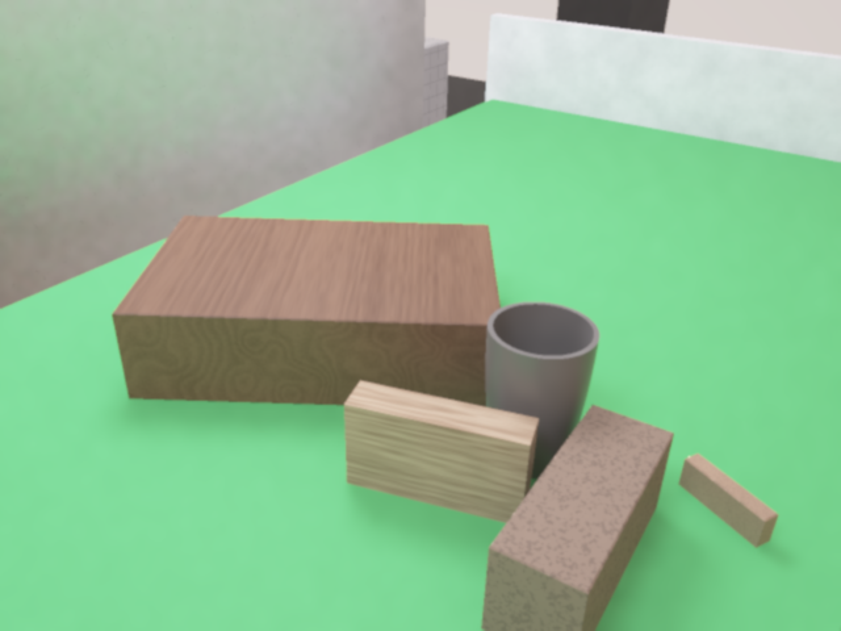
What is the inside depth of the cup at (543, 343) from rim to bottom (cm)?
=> 8
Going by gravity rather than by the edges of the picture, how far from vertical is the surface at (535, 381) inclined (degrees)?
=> 2
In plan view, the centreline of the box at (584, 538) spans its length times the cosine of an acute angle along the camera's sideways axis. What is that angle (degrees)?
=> 58
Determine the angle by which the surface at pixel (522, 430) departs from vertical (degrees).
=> 90
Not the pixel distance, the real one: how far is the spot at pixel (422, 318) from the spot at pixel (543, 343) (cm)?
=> 7
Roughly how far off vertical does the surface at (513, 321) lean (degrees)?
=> 1
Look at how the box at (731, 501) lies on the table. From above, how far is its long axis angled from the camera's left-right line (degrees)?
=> 60
